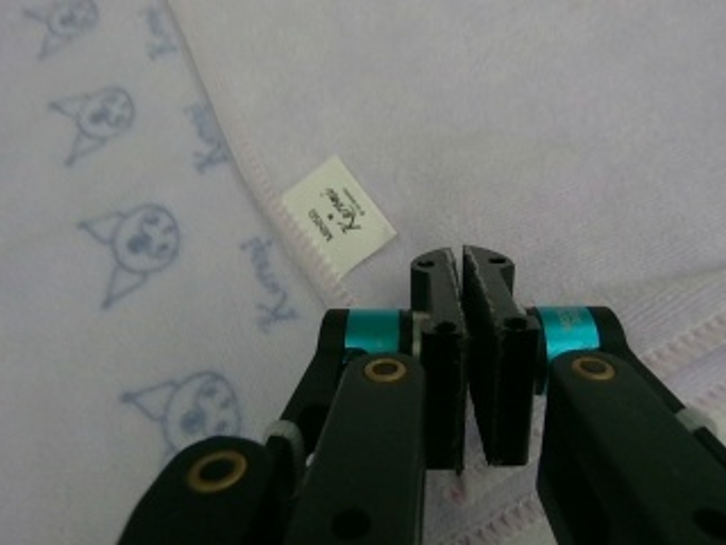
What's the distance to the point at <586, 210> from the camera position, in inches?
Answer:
It's about 5.9 in away.
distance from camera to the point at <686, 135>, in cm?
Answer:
Approximately 15.0 cm.
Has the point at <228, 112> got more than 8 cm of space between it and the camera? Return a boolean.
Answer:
True
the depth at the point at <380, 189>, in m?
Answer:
0.169 m, roughly.
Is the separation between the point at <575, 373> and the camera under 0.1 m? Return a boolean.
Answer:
True
